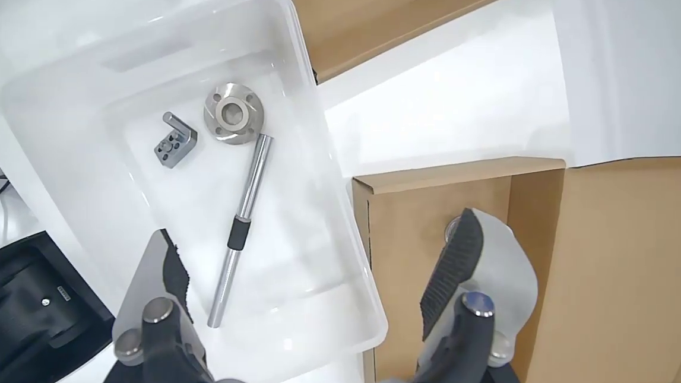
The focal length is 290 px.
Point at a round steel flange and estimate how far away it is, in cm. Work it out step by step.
Location: (234, 112)
Opposite edges: (233, 82), (233, 144)
Apparent size = 144 - 82 = 62 px
Real size ≈ 6.0 cm
Distance = focal length * real size / apparent size = 290 * 6.0 / 62 = 28.1 cm
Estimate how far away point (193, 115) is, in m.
0.279
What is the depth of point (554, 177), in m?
0.284
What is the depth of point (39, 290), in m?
0.593
